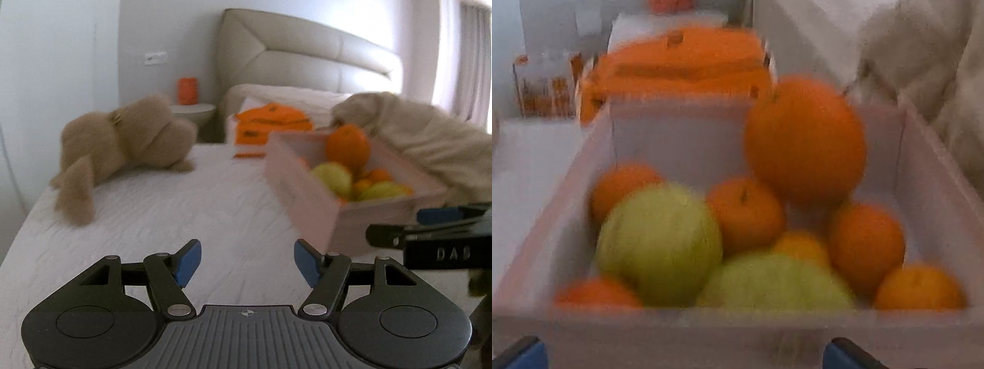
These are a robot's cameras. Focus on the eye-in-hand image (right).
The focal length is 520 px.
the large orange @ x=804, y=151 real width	2.9 inches
